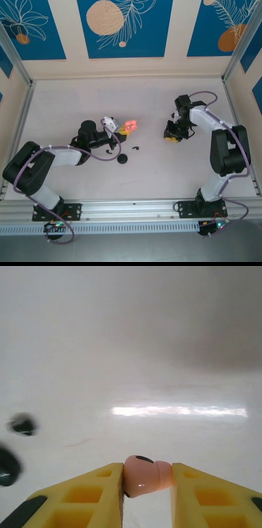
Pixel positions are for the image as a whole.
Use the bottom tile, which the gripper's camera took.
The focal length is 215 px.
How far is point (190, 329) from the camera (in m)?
0.112
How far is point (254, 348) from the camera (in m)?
0.107
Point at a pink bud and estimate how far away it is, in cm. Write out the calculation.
Pixel: (144, 475)
Edge pixels: (147, 458), (147, 493)
Apparent size = 493 - 458 = 35 px
Real size ≈ 1.3 cm
Depth = focal length · real size / apparent size = 215 · 1.3 / 35 = 8.0 cm
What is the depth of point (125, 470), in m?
0.082
